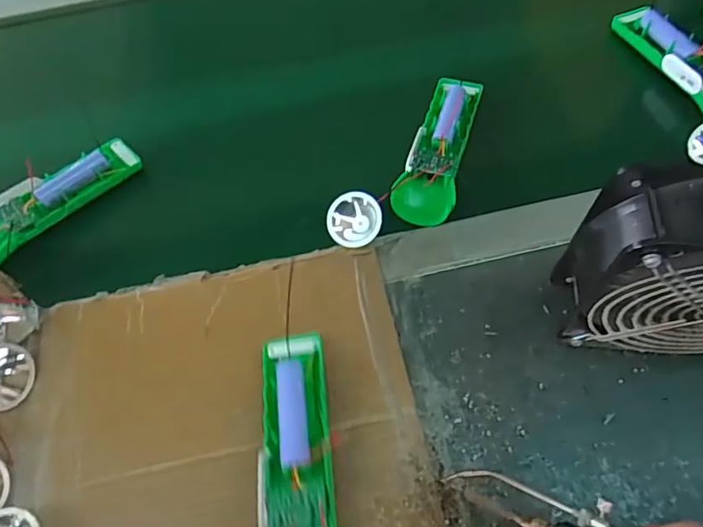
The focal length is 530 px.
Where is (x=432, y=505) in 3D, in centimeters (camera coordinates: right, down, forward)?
(5.1, 15.3, 33.7)

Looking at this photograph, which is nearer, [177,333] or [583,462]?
[583,462]

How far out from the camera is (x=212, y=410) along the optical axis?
1.269ft

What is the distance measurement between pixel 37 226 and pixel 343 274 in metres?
0.260

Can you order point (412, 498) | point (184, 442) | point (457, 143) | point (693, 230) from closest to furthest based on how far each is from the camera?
point (693, 230) → point (412, 498) → point (184, 442) → point (457, 143)

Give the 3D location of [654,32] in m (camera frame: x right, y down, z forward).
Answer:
(0.260, -0.199, 0.450)

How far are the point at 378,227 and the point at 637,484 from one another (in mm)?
245

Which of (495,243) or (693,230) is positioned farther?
(495,243)

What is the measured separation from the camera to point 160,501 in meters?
0.358

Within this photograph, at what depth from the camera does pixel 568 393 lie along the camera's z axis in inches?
14.38

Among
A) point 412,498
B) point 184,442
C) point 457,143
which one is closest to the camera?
point 412,498

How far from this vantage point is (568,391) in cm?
36.6

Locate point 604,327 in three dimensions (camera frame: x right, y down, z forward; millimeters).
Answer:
(164, 42, 343)

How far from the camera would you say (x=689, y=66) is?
1.414 feet

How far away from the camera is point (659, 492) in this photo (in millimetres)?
335

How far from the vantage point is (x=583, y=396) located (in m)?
0.364

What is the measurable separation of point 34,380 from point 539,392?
35.9 cm

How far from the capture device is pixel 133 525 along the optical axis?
13.78 inches

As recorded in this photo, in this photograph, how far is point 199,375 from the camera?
39.8 centimetres

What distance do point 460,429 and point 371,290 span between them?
11.6cm

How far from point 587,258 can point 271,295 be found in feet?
0.751

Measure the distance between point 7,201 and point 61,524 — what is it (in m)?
0.264

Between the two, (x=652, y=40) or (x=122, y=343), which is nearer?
(x=122, y=343)
